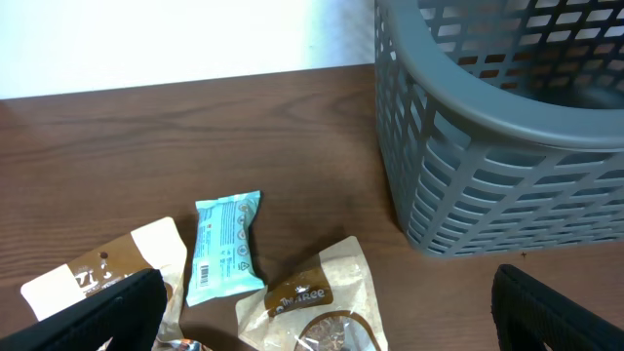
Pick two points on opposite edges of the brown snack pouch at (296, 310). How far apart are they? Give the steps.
Real size ~ 14.5 cm
Edges: (239, 324), (373, 292)
Apparent size = sqrt((373 - 239)**2 + (324 - 292)**2) = 138 px
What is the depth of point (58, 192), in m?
0.46
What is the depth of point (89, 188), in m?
0.46
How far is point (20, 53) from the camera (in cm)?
51.7
